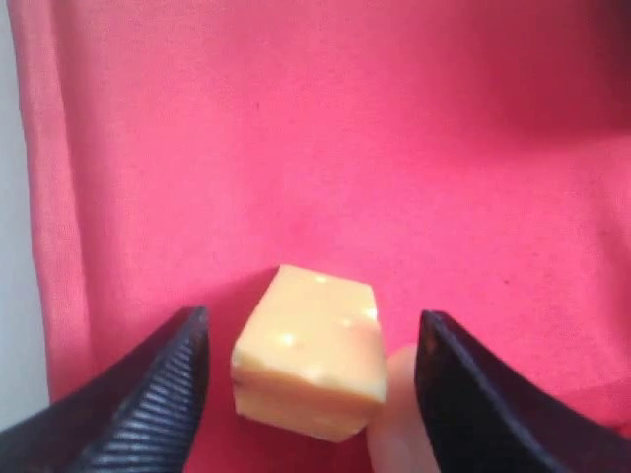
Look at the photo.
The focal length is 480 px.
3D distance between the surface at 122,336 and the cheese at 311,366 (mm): 76
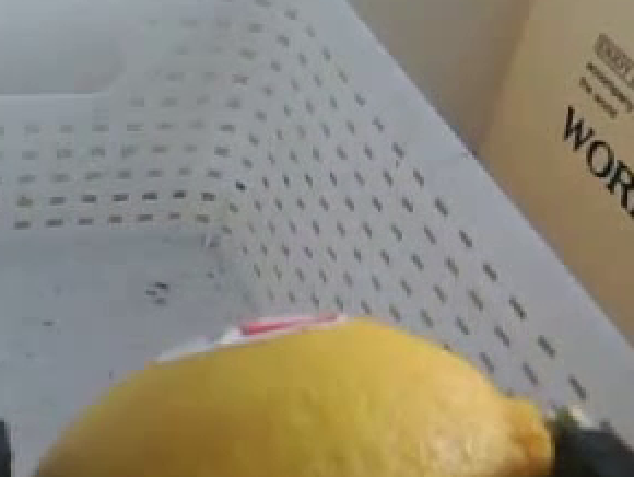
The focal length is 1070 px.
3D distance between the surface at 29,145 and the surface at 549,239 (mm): 148
